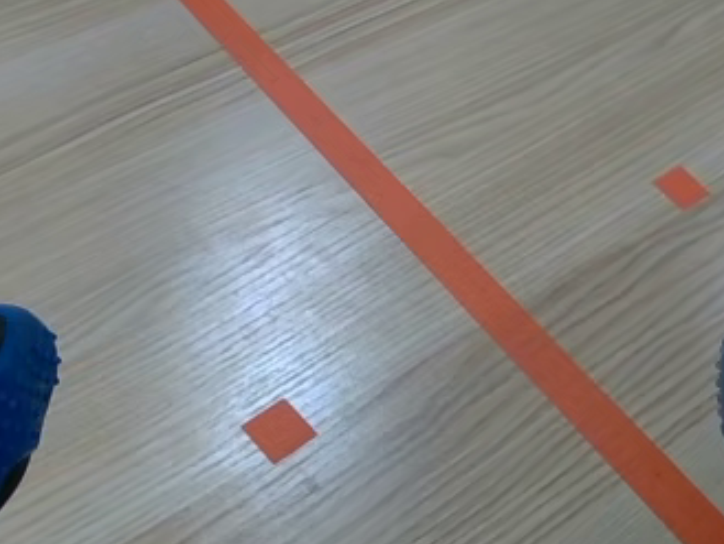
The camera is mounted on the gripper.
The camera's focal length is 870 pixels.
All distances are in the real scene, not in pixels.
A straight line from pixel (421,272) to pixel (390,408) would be 65 mm long.
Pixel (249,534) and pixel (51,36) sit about 275 mm from each other.
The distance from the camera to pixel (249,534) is 290 mm.
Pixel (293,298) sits 347 mm from the camera.
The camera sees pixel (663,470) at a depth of 317 mm.
